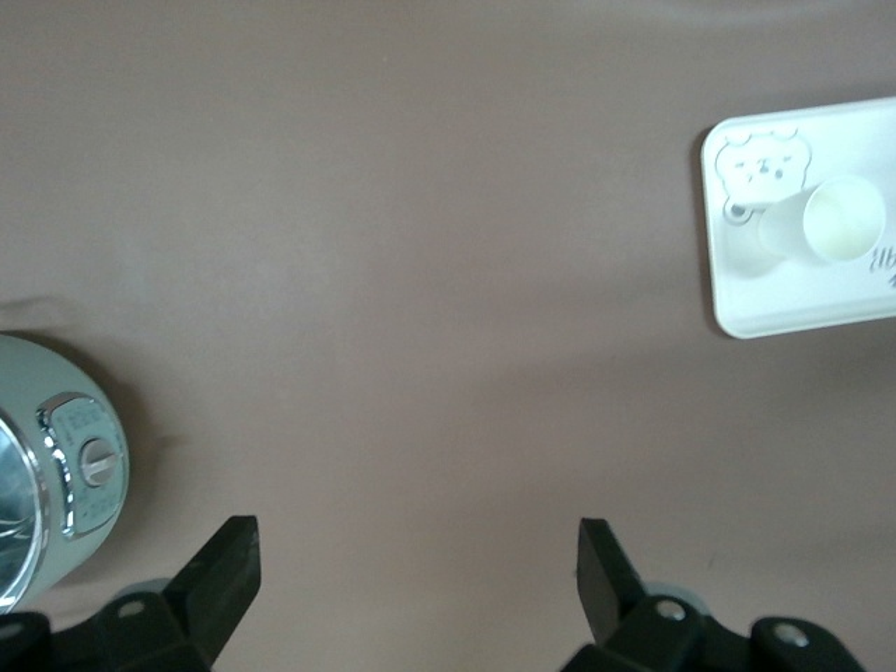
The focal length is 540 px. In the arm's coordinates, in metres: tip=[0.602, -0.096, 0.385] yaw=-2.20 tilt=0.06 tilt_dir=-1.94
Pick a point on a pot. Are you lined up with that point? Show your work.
Pot: at (49, 469)
Spot straight below the gripper: (420, 376)
Error right in the image ≈ -0.289 m
Error up in the image ≈ -0.050 m
Image right, in the arm's axes = (cos(yaw), sin(yaw)) = (cos(-2.20), sin(-2.20)) = (-0.589, -0.808)
Image up, in the arm's axes = (-sin(yaw), cos(yaw)) = (0.808, -0.589)
Move = error right × image right + error up × image up = -0.289 × (-0.589, -0.808) + (-0.050) × (0.808, -0.589) = (0.130, 0.263) m
Target = tip + move = (0.602, -0.096) + (0.130, 0.263) = (0.732, 0.167) m
Length of the move = √(0.130² + 0.263²) = 0.293 m
Lined up (within 0.02 m)? 0.293 ≥ 0.02, so no
